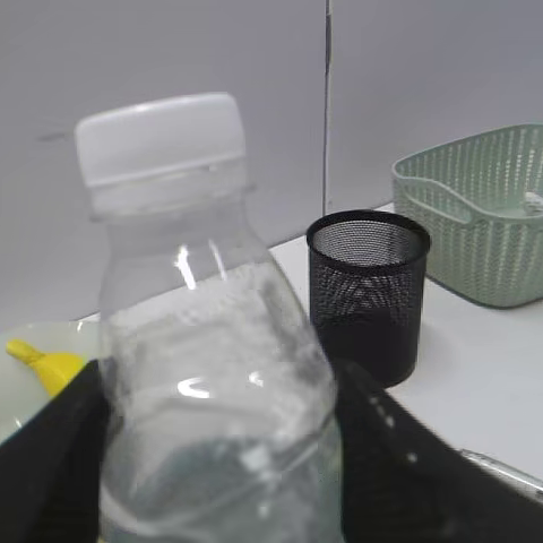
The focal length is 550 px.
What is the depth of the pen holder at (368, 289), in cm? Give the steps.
Actual size ≈ 7.3 cm
Opposite edges: (310, 290), (422, 304)
Size in pixels = √((422 − 310)² + (304 − 290)²) = 113 px
Depth = focal length × actual size ÷ size in pixels = 550 × 7.3 ÷ 113 = 35.5 cm
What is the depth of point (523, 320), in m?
0.441
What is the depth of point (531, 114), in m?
0.727
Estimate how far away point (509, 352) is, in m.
0.411
